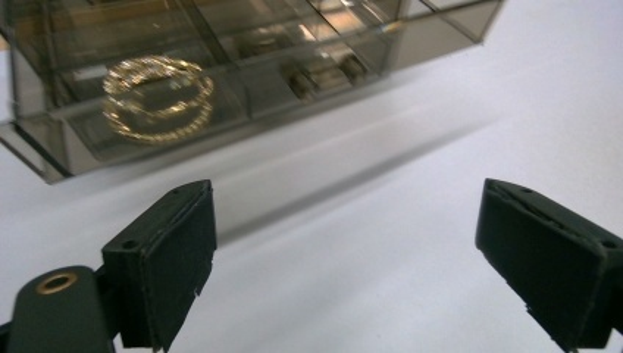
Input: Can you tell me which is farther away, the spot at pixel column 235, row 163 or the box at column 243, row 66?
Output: The spot at pixel column 235, row 163
